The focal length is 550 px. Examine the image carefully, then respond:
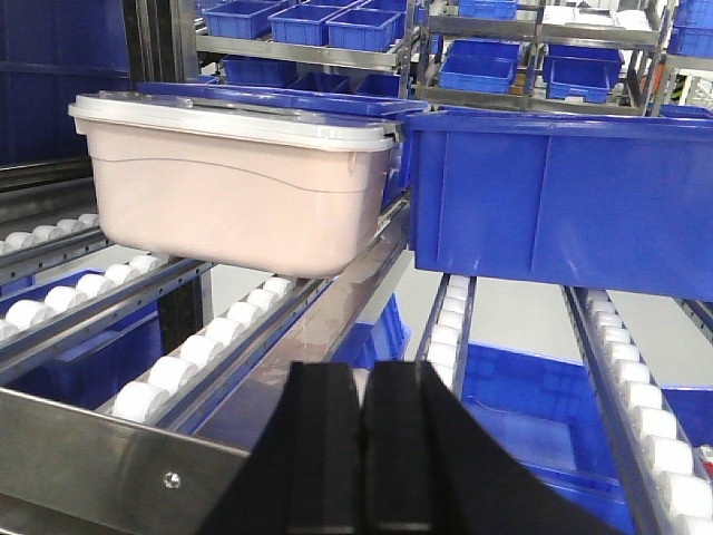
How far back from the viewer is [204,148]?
501mm

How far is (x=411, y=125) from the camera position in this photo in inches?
21.99

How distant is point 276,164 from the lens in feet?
1.600

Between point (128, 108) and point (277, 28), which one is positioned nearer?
point (128, 108)

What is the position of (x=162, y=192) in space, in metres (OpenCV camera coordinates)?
(-0.187, -0.055, 0.533)

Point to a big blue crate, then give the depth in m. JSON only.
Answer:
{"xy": [556, 194], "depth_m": 0.555}

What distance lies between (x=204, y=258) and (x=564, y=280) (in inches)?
14.66

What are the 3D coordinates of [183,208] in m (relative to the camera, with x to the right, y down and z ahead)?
(-0.167, -0.039, 0.535)

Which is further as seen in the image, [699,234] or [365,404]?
[699,234]

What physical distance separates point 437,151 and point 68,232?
1.426 feet

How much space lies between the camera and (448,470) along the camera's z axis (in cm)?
7.9

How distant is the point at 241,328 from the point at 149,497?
183 mm

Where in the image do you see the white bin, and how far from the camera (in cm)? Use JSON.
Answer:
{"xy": [241, 184], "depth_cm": 50.7}

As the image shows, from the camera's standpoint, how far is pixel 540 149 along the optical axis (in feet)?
1.780

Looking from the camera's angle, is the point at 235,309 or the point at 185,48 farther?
the point at 185,48

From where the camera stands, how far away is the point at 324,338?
1.238 feet

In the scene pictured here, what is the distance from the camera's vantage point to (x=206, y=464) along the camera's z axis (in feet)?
0.846

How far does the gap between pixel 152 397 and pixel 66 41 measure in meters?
0.718

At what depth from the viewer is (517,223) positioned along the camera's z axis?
57.4 cm
